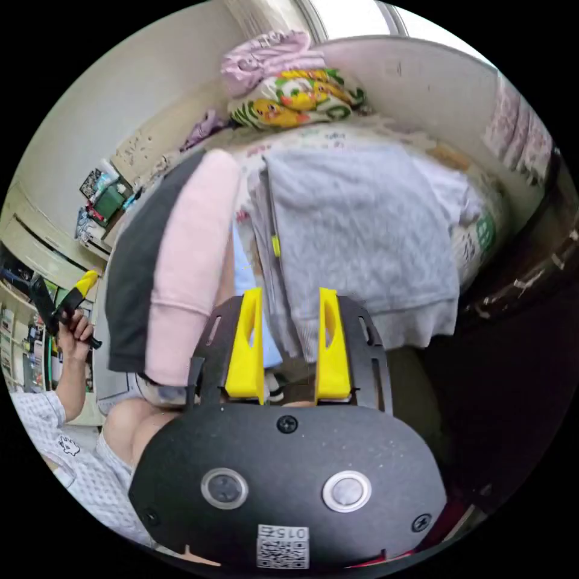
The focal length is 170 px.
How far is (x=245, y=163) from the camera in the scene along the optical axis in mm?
541

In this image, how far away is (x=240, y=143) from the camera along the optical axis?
70.1 cm
